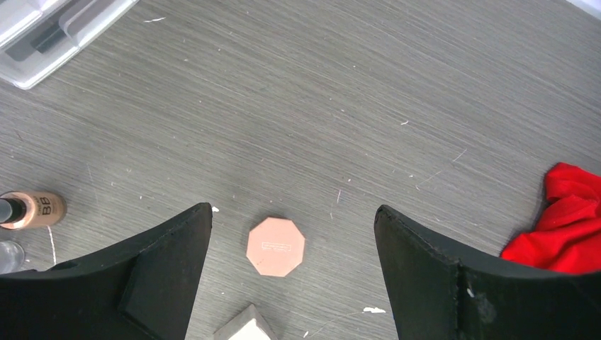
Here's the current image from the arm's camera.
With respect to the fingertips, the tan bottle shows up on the left side of the frame.
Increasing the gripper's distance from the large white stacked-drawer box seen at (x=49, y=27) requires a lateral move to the right.
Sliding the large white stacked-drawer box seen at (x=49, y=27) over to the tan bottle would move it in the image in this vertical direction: down.
